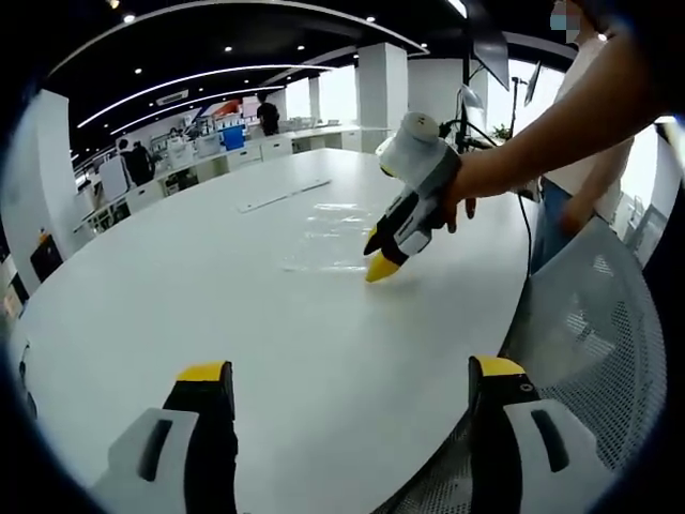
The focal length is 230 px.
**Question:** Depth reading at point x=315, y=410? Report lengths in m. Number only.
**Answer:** 0.168

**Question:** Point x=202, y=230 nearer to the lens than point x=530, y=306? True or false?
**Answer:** False.

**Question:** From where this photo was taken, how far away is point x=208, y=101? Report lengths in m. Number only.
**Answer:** 4.270

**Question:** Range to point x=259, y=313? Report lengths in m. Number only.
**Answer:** 0.264

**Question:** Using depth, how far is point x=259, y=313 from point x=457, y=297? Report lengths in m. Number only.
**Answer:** 0.257

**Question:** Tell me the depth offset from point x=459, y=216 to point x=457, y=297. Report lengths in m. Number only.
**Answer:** -0.200

